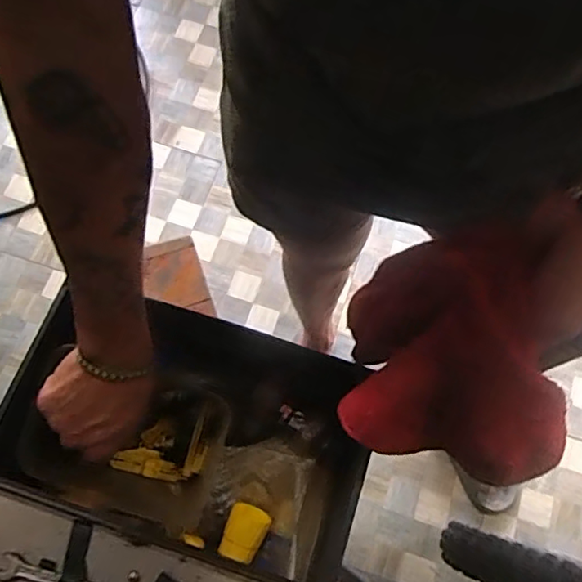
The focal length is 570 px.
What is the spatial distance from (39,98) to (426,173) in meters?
0.275

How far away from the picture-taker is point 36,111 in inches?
12.26

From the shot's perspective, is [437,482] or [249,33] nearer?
[249,33]

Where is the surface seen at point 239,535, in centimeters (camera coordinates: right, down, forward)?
(-4.9, 23.1, 53.1)

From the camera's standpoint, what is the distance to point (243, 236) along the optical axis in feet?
4.596

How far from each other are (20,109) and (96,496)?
368 millimetres

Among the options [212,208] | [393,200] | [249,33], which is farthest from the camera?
[212,208]

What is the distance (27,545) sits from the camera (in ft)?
1.102

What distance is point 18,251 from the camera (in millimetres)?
1351

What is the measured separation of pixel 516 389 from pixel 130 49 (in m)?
0.311

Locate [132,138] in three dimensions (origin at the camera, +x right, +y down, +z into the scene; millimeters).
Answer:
(-100, -96, 357)

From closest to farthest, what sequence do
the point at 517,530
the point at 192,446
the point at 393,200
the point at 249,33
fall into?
the point at 249,33, the point at 393,200, the point at 192,446, the point at 517,530

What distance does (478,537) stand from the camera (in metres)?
0.762

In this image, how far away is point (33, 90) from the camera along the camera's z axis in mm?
306

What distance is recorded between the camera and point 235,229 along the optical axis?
1.407 m

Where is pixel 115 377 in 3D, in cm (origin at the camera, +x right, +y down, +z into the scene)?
(-14.3, 7.1, 46.3)

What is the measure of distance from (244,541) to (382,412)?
0.730 ft

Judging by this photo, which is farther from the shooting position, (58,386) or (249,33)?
(58,386)

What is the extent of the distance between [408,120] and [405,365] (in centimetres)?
17.0

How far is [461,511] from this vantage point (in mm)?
1217

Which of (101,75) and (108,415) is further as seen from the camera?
(108,415)

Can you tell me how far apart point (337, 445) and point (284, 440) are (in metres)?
0.053

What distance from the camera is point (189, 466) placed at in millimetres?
580
